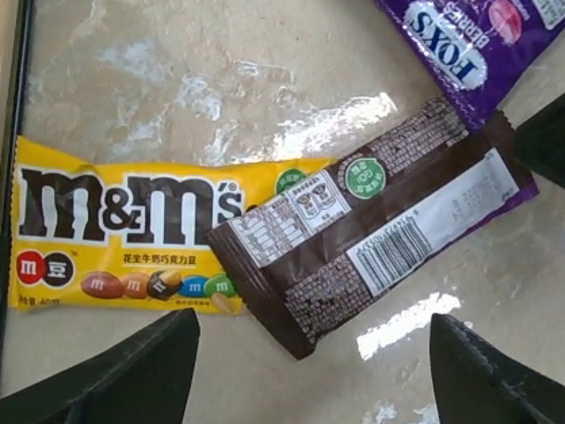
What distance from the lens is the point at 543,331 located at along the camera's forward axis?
22.4 cm

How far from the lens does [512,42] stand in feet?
0.69

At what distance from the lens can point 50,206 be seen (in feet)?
0.67

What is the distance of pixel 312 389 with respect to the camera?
0.718 feet

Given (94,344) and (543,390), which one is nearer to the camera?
(543,390)

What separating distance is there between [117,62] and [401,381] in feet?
0.59

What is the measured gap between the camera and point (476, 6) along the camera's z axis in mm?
210

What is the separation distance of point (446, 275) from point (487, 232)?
27 mm

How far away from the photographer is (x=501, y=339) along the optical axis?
0.22 meters

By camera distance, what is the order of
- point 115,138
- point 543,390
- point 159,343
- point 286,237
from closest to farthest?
point 543,390 < point 159,343 < point 286,237 < point 115,138

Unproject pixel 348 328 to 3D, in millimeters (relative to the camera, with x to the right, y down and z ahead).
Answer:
(28, 50, 221)

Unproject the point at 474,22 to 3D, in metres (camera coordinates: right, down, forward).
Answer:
(0.078, -0.077, 0.210)

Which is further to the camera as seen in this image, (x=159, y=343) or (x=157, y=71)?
(x=157, y=71)

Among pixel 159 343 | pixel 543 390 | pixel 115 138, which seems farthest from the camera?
pixel 115 138

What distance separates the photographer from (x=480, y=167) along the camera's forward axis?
0.22 m

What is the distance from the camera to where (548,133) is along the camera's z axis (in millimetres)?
158

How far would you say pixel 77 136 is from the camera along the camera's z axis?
0.736ft

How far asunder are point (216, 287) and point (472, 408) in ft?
0.41

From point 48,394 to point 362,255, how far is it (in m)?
0.14

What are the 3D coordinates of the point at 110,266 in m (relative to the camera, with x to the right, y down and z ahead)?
(-0.063, 0.020, 0.201)

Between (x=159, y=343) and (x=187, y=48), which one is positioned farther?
(x=187, y=48)

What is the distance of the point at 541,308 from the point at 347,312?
0.306 ft

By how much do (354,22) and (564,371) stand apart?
0.599 ft
